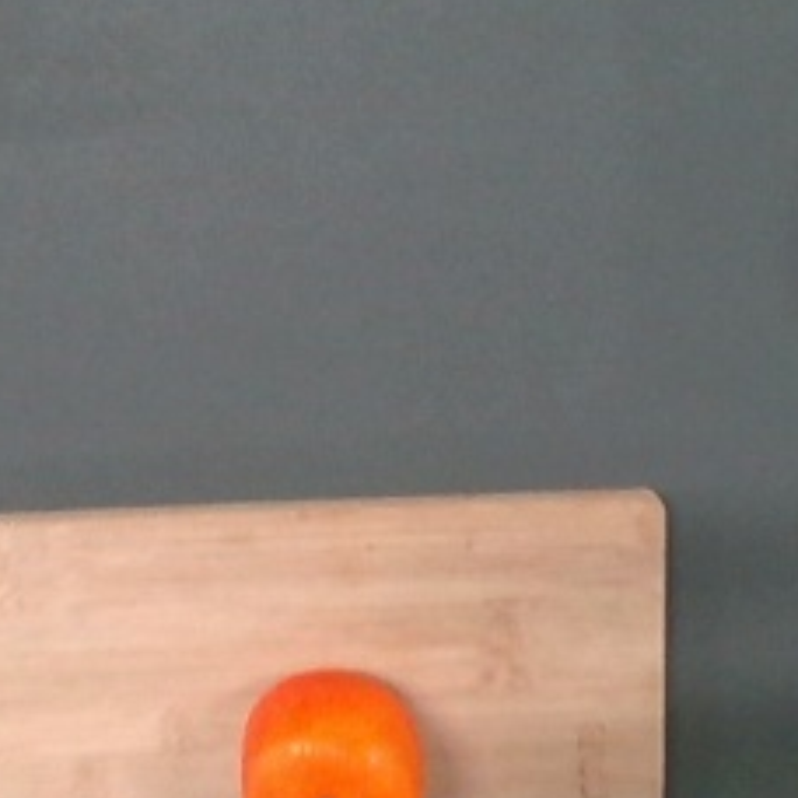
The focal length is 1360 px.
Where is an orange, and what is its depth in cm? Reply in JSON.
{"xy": [334, 771], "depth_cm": 44.6}
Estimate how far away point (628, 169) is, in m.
0.465
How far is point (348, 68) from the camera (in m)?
0.461
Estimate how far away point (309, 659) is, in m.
0.498
